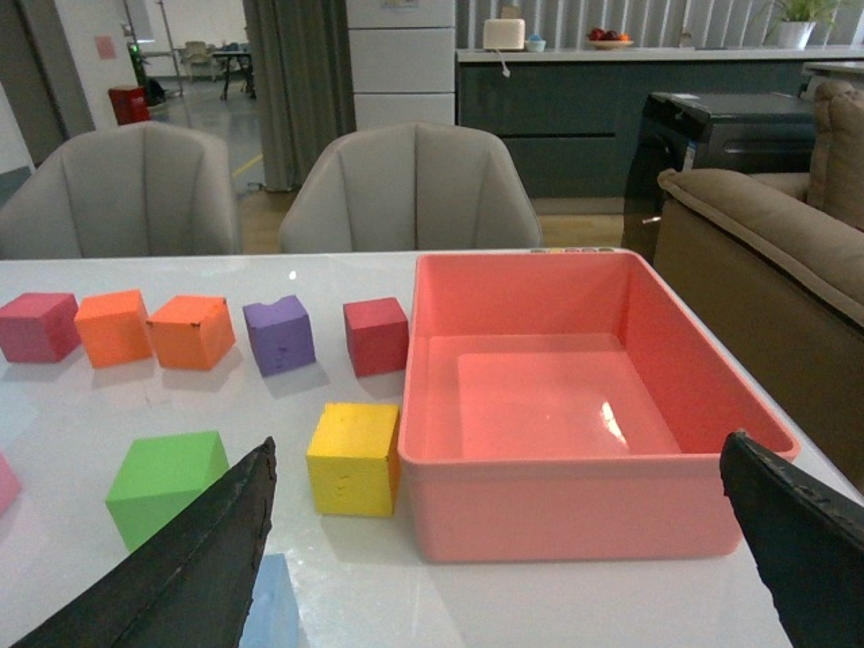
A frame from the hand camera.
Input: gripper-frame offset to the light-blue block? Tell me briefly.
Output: Estimate: 3.6 inches left, 7.8 inches down and 3.3 inches forward.
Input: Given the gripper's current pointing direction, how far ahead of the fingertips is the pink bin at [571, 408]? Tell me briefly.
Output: Roughly 13.3 inches.
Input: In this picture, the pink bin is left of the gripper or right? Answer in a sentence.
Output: The answer is right.
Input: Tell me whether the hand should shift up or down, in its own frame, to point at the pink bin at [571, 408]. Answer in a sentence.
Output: In the gripper's frame, pointing straight at the pink bin at [571, 408] requires the gripper to move down.
